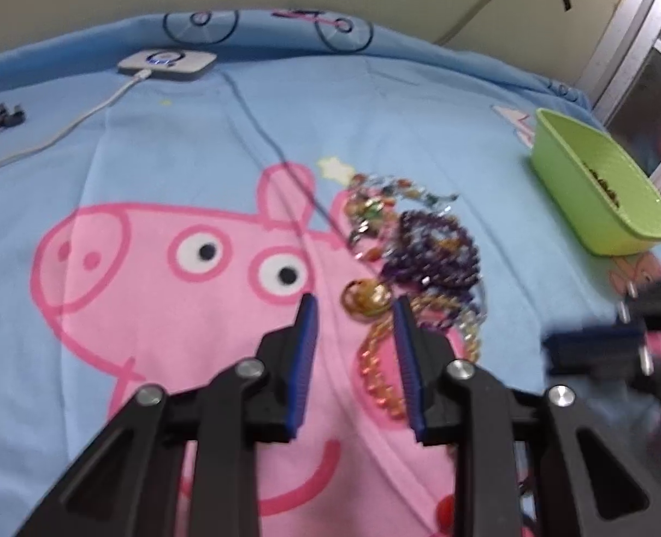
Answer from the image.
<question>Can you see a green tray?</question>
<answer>Yes.</answer>
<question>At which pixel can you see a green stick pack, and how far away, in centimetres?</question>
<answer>Not in the image.</answer>
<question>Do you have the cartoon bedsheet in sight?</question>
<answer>Yes.</answer>
